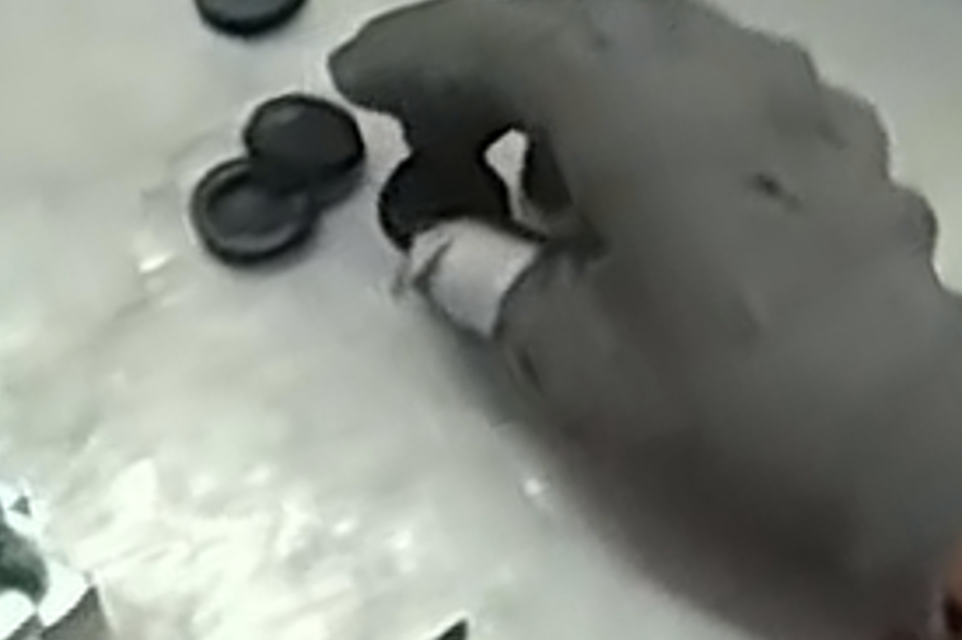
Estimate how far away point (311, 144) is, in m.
0.51
